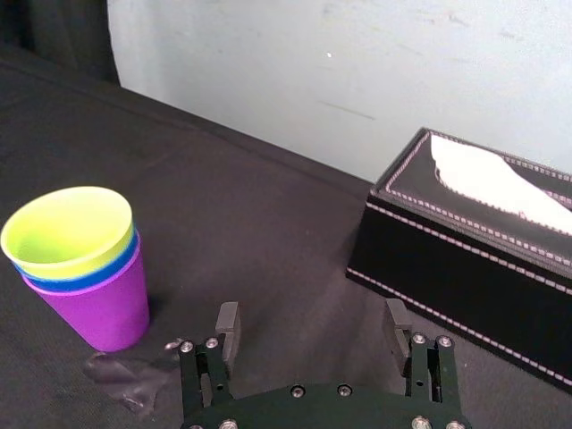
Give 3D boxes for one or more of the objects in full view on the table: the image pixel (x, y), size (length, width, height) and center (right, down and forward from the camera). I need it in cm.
- purple plastic cup: [111, 315]; [5.7, 2.0, 7.9]; [-11.1, 6.5, 22.1] cm

